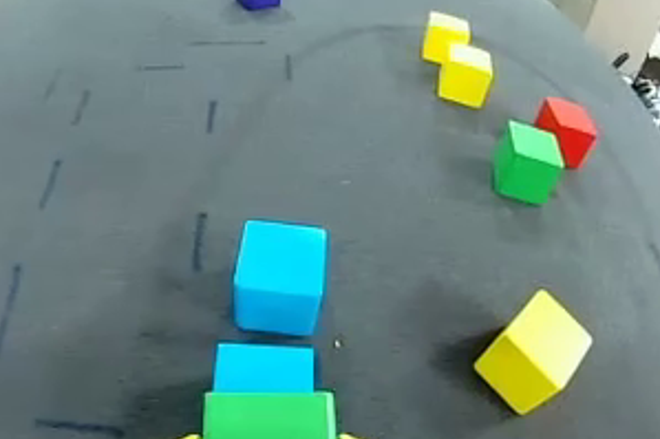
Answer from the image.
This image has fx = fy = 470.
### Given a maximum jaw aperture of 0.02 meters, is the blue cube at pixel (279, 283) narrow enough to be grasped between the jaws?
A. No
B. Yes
A

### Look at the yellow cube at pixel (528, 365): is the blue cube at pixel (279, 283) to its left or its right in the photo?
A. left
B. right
A

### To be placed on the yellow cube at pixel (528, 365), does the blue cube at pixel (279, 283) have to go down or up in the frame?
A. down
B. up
A

